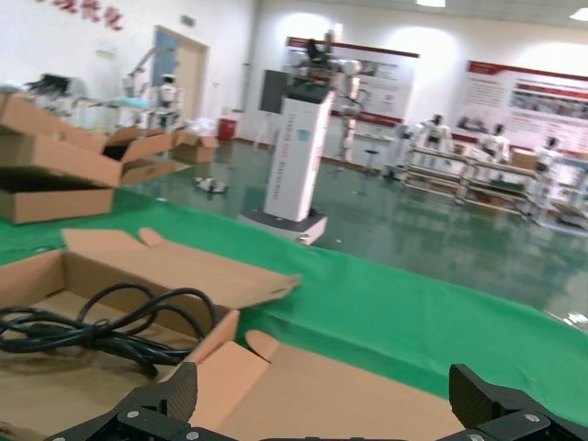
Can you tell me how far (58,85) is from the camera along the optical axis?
13.207 feet

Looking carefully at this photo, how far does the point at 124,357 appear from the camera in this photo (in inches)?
13.35

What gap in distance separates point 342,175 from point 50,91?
4.371 m

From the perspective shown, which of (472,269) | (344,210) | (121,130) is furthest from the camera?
(344,210)

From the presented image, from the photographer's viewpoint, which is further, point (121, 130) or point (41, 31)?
point (41, 31)

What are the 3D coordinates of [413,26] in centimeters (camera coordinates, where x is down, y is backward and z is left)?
(-340.1, -617.1, -204.0)

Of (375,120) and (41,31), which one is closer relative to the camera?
(41,31)

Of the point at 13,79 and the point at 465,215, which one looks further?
the point at 465,215

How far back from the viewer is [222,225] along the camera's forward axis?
786 mm

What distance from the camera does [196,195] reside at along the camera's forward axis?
3.872m

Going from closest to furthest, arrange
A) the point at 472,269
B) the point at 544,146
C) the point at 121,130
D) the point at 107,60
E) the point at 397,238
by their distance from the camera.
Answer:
1. the point at 121,130
2. the point at 472,269
3. the point at 397,238
4. the point at 107,60
5. the point at 544,146

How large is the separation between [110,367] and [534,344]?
0.589m

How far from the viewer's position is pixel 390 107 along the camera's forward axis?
653.5 cm

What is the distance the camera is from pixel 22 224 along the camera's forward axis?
0.614m

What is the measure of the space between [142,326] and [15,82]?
4.842 meters

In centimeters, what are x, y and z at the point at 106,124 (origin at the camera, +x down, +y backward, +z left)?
(-131.7, -478.7, 254.4)

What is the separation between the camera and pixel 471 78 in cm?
607.5

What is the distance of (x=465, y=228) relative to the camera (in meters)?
4.659

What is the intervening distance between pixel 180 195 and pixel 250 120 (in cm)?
404.5

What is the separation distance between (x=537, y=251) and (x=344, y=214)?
93.14 inches

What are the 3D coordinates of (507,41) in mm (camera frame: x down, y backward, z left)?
(-2959, -5815, -3459)

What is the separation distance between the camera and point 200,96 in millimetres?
6542

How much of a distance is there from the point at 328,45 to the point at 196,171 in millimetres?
2948
